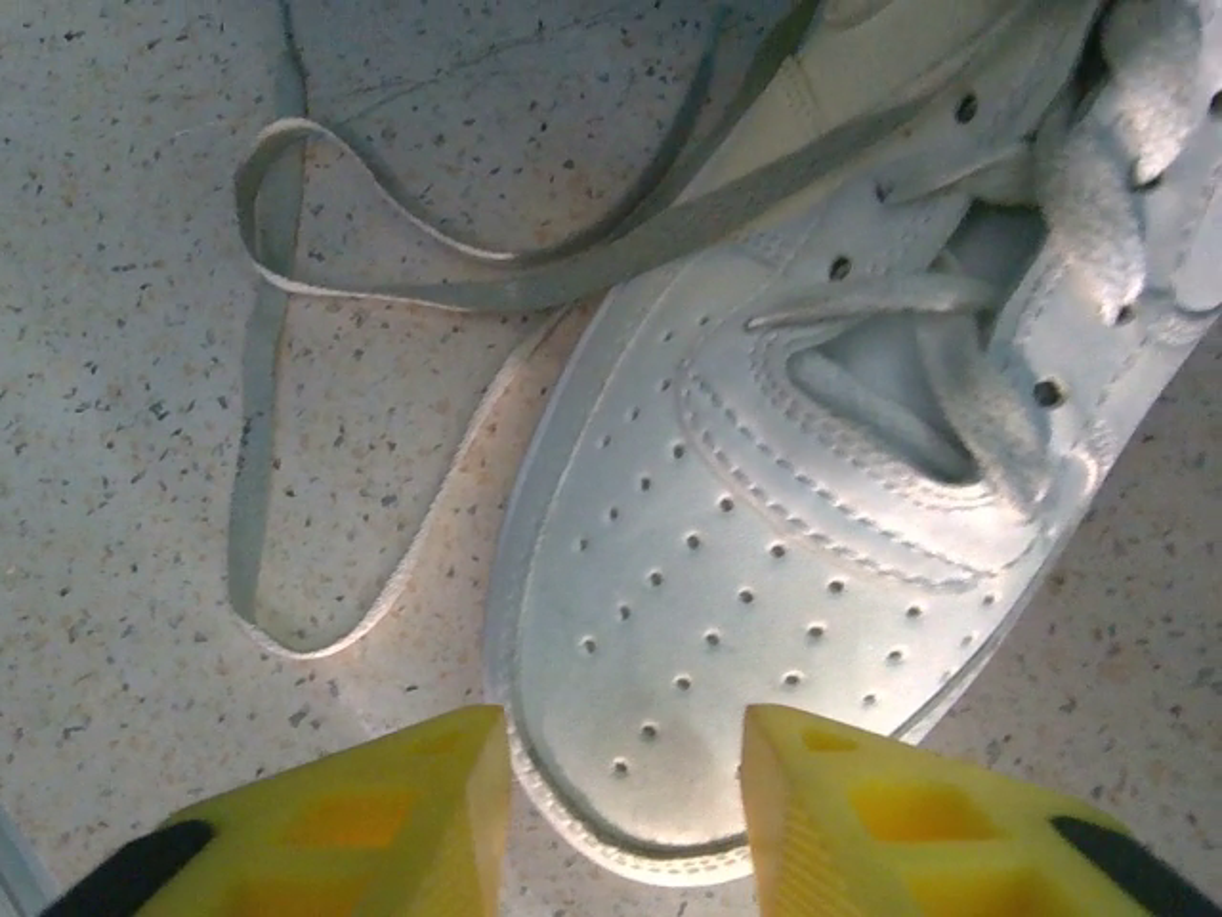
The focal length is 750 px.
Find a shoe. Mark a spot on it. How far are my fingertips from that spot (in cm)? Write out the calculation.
Where the fingertips would meet: at (624, 744), depth ≈ 9.3 cm
Shoe: at (829, 438), depth ≈ 9.8 cm
Ahead = object depth − fingertip depth = 9.8 − 9.3 = 0.5 cm
Right of the fingertips ≈ 2.7 cm
Down from the fingertips ≈ -3.8 cm
Total distance = √(ahead² + right² + down²) = √(0.5² + 2.7² + (-3.8)²) = 4.7 cm
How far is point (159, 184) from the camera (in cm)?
20.3
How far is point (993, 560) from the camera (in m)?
0.098
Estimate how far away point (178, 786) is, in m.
0.173
